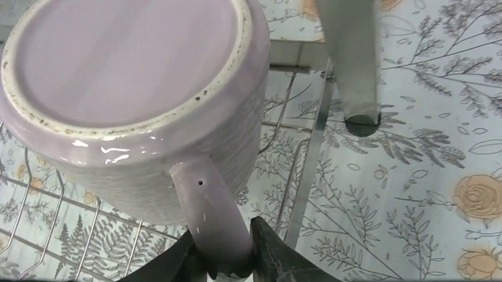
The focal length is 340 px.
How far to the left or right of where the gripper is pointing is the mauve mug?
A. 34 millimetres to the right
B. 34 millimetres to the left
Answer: B.
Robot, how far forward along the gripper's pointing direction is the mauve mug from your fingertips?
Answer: 18 millimetres
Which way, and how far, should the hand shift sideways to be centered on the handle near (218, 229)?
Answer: 4 millimetres to the left
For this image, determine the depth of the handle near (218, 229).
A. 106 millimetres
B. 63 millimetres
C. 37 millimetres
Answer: A.
